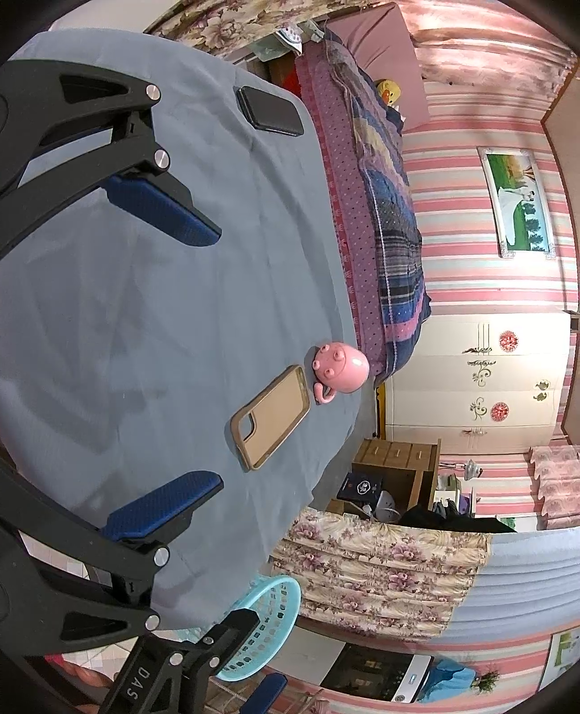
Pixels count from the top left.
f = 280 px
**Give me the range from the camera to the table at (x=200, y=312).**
Approximately 244 mm

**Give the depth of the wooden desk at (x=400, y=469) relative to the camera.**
Approximately 2007 mm

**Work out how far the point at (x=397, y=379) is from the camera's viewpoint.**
Approximately 2741 mm

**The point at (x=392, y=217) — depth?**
Approximately 1153 mm

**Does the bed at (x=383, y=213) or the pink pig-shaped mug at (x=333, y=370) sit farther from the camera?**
The bed

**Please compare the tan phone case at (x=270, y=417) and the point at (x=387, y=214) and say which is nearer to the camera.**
The tan phone case at (x=270, y=417)

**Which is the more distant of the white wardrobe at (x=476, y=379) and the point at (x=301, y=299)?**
The white wardrobe at (x=476, y=379)

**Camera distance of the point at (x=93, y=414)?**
Approximately 153 mm

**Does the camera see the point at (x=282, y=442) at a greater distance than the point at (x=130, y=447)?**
Yes

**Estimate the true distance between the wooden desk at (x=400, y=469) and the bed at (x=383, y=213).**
Approximately 1872 mm

